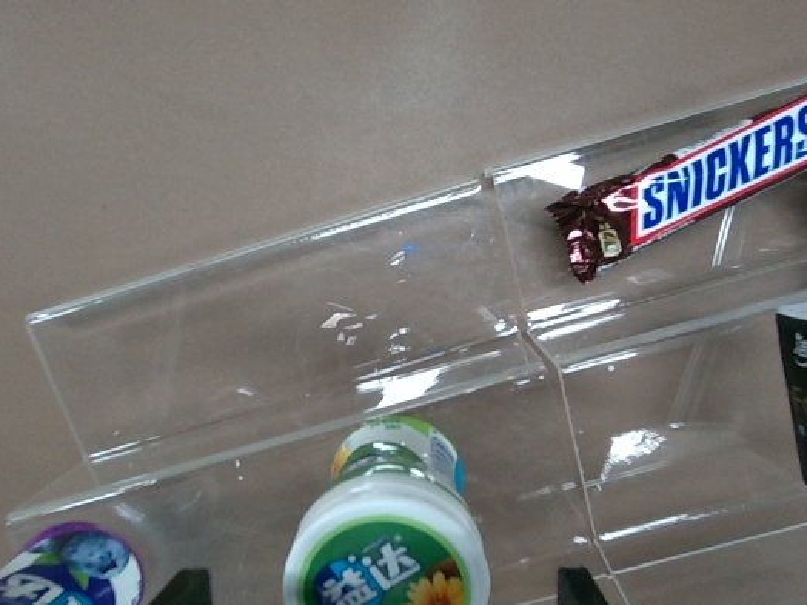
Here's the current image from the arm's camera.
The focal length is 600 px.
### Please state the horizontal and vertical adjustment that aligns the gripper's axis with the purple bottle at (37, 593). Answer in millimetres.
Left 120 mm, down 26 mm.

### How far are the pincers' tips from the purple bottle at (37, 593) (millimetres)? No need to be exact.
About 129 mm.

